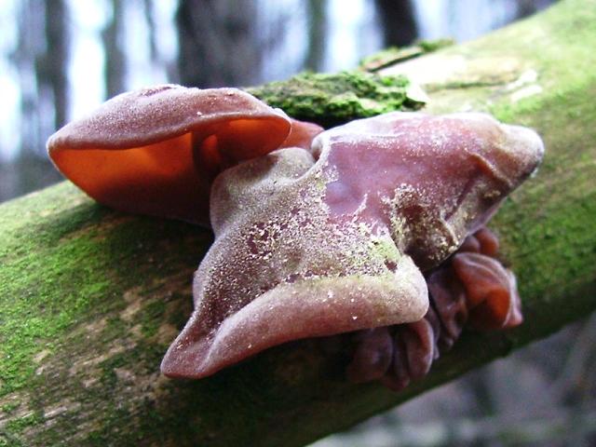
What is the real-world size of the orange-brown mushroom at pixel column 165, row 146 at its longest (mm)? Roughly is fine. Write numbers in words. fifty-two millimetres
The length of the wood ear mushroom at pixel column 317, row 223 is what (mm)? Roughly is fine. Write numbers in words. ninety-nine millimetres
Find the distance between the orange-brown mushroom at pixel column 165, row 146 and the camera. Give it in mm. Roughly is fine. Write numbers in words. two hundred sixteen millimetres
